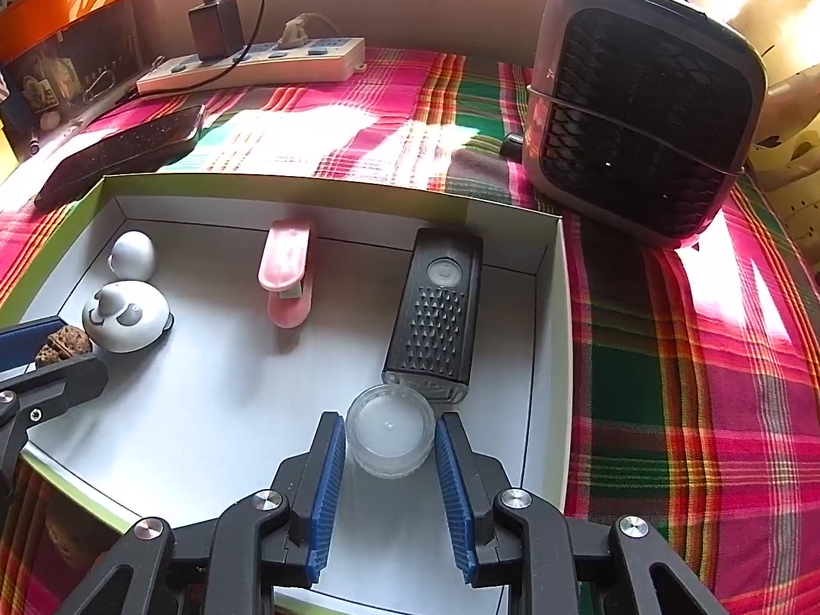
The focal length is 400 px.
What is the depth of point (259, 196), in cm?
17.0
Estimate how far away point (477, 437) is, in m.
0.13
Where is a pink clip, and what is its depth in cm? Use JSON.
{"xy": [283, 275], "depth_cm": 13.9}
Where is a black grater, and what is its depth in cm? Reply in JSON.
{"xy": [429, 353], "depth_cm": 12.4}
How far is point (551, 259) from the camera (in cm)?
14.3
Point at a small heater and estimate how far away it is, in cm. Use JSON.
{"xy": [647, 95], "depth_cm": 12.3}
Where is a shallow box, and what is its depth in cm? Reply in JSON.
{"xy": [194, 423], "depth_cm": 13.4}
